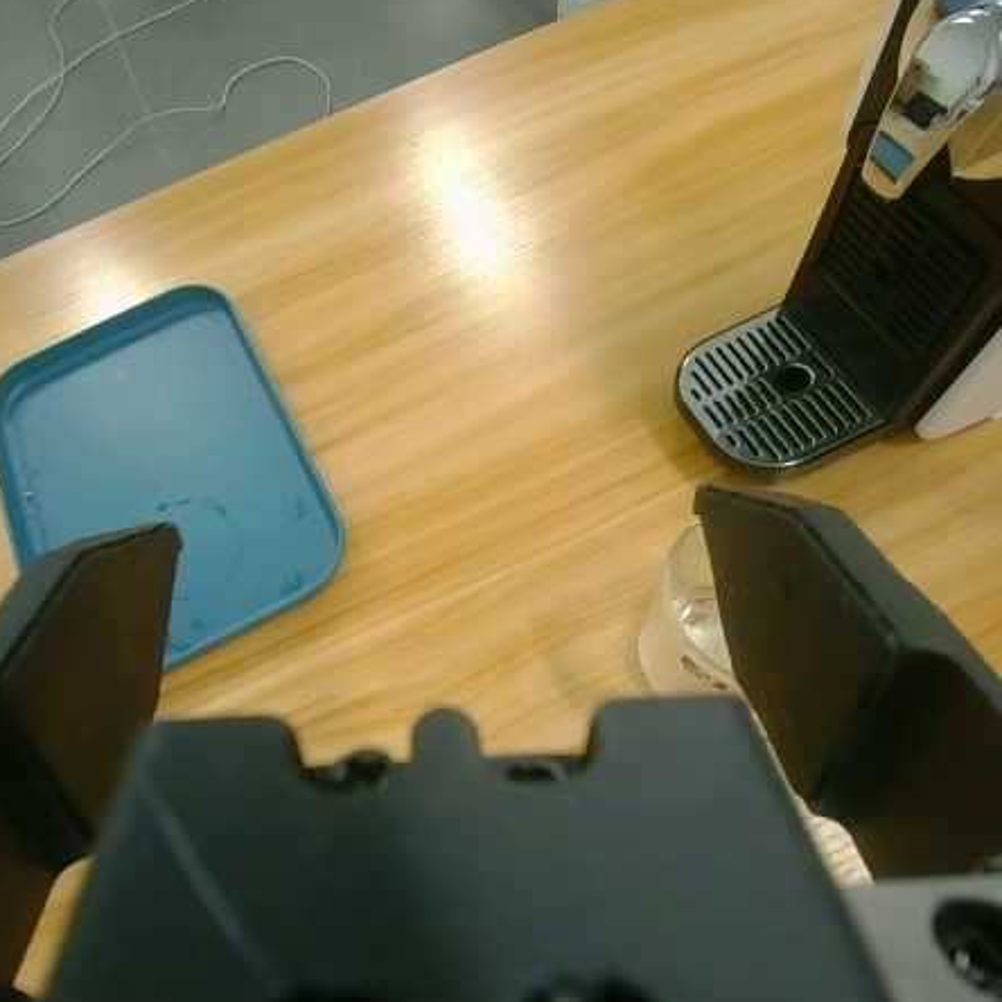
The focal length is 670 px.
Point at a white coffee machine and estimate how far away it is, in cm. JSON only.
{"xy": [973, 269], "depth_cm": 24.3}
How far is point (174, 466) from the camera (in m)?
0.39
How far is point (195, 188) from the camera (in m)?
0.48
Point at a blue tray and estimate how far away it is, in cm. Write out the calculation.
Location: (150, 416)
Opposite edges: (17, 553), (289, 417)
Size in pixels = sqrt((289 - 17)**2 + (553 - 417)**2) = 304 px
Physical size ~ 17.1 cm
Distance = focal length * physical size / size in pixels = 670 * 17.1 / 304 = 37.7 cm
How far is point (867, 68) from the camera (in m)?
0.25
